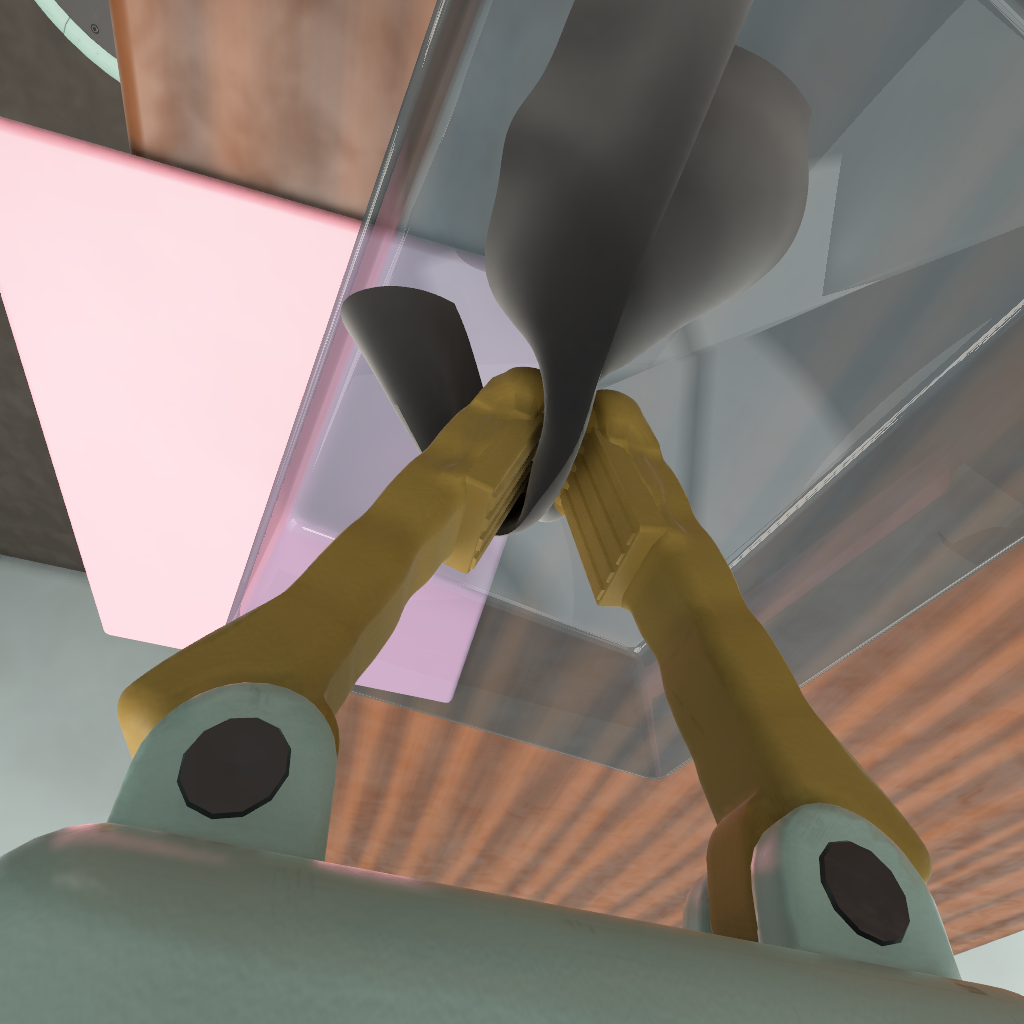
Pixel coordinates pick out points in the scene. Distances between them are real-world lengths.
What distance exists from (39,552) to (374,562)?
6.026 feet

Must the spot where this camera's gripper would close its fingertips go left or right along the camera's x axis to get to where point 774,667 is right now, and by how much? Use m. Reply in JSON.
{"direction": "right", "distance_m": 0.028}

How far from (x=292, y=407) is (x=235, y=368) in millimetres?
31

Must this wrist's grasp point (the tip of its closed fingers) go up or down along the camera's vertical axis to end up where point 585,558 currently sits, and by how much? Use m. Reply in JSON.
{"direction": "down", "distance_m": 0.028}

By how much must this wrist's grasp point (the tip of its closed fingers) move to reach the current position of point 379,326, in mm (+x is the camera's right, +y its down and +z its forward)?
(-44, -29, 14)

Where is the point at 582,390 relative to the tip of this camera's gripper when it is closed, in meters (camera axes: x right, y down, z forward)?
(0.002, -0.003, -0.033)

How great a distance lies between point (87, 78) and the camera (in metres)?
0.839

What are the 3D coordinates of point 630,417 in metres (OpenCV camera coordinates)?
(0.024, -0.019, 0.118)

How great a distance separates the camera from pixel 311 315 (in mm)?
262

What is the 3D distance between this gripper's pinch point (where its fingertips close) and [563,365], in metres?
0.034

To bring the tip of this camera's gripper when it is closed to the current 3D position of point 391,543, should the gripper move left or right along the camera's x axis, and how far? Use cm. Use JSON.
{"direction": "left", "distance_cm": 2.7}

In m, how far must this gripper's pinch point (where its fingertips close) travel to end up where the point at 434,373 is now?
0.034

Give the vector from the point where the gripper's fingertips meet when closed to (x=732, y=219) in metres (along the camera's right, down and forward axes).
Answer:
(0.041, -0.049, 0.001)

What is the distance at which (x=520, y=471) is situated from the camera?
0.113m

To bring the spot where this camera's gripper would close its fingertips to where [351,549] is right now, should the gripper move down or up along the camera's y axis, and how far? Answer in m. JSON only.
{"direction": "down", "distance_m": 0.023}

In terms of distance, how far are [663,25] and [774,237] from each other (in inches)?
2.32

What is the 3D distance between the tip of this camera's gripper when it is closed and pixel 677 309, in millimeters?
37

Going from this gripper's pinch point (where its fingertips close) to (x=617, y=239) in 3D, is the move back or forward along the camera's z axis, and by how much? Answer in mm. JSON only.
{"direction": "back", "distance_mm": 33}

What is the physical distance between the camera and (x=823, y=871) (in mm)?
60

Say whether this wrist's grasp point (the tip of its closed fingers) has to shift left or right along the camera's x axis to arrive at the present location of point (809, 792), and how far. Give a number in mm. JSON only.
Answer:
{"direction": "right", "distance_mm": 26}
